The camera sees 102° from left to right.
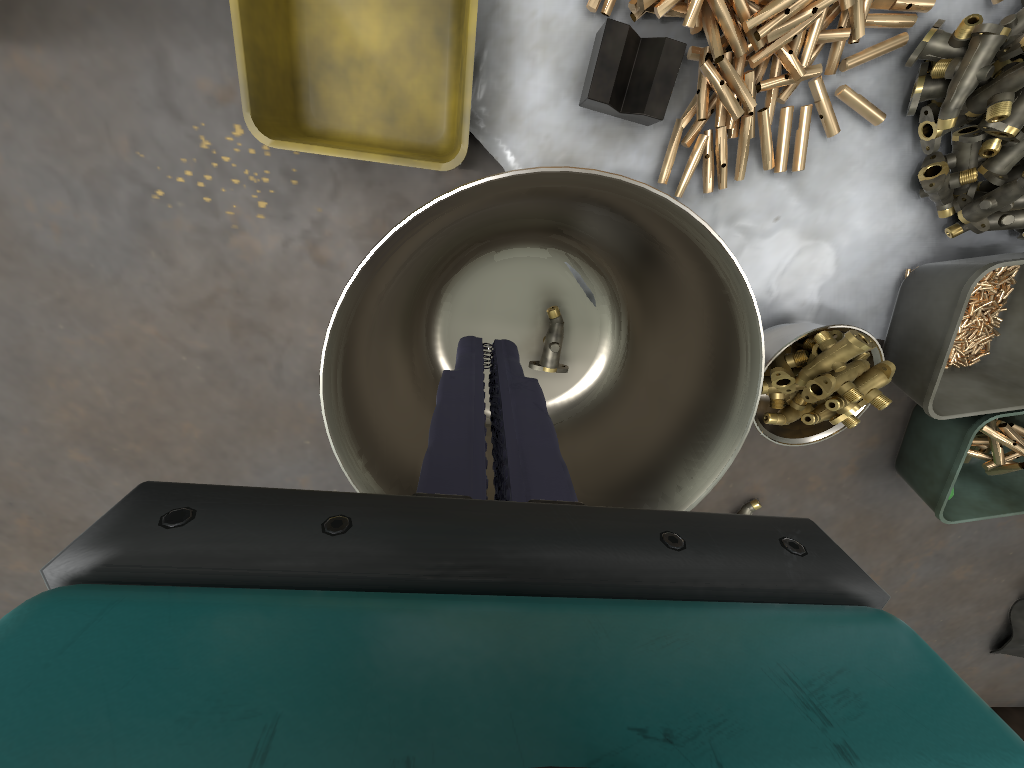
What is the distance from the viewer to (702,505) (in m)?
0.410

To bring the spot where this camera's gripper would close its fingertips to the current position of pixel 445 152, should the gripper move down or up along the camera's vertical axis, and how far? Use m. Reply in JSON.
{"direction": "up", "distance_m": 0.134}

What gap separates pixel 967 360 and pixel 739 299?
0.324 meters

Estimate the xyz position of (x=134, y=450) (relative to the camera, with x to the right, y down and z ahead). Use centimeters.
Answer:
(-30.8, 5.4, 33.9)

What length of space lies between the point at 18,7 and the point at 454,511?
37.4 cm

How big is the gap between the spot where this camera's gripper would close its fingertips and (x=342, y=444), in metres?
0.085

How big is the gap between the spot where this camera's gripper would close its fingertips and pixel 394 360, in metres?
0.092

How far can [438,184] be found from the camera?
27.6 centimetres

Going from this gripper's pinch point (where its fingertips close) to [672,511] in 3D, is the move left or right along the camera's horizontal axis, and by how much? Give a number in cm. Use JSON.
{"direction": "right", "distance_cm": 4.5}

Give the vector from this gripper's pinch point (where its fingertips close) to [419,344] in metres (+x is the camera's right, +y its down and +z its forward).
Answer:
(-0.055, -0.017, 0.097)

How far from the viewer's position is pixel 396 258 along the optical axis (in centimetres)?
19.4

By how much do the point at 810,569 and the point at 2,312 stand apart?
46.7 cm

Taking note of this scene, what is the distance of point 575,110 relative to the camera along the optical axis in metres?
0.264

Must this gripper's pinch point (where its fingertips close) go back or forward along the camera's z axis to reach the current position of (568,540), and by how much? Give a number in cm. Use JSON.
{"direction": "back", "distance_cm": 13.5}

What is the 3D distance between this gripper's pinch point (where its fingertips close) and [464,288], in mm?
114

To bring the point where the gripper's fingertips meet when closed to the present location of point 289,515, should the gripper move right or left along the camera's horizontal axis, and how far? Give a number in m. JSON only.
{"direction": "left", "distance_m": 0.024}

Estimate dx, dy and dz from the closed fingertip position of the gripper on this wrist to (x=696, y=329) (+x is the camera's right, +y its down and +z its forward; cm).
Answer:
(12.2, -2.0, 3.7)

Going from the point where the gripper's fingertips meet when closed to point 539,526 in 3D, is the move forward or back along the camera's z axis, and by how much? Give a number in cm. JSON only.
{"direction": "back", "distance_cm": 13.3}

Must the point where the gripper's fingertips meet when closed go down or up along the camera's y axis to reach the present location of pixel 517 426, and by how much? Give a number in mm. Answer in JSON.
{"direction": "down", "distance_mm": 25}

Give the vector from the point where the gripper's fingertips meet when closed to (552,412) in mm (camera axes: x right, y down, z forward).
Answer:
(47, 36, 140)
